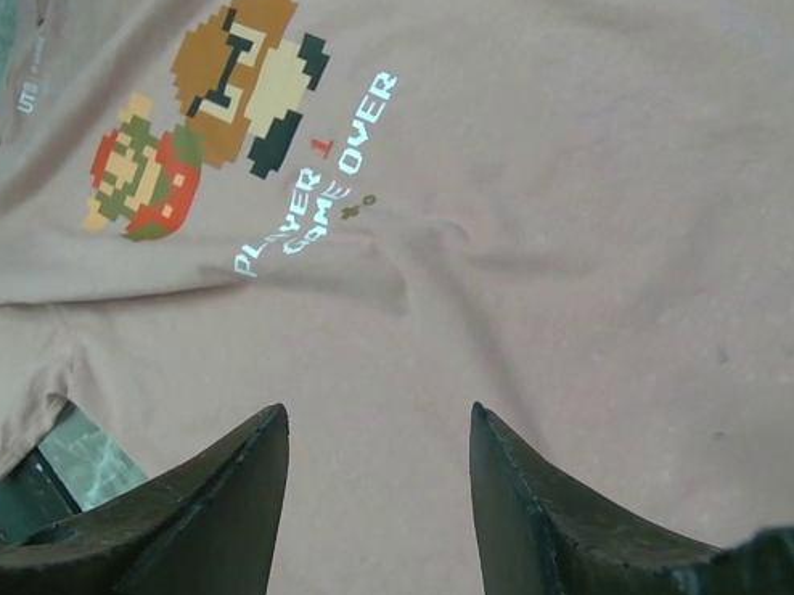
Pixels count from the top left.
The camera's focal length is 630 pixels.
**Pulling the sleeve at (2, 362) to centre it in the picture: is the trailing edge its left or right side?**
left

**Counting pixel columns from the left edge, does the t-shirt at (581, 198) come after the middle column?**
yes

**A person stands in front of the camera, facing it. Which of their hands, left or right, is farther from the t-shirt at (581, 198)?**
right

